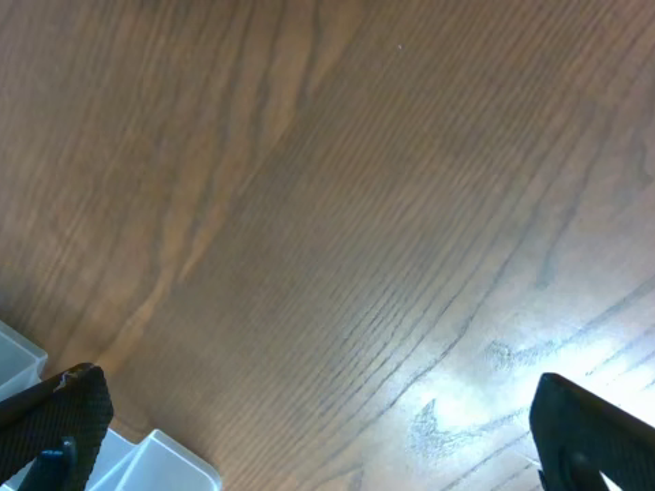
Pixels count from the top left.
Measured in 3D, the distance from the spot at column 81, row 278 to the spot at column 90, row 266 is 1.4cm.
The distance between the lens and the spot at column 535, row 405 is 9.5cm.
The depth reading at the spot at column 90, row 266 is 31.5cm.
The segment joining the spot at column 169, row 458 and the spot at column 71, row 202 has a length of 20.5cm.
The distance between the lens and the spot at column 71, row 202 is 30.6cm.
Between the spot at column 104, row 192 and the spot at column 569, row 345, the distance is 31.6cm.
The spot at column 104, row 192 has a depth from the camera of 29.9cm.
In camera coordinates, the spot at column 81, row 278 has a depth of 31.9cm.
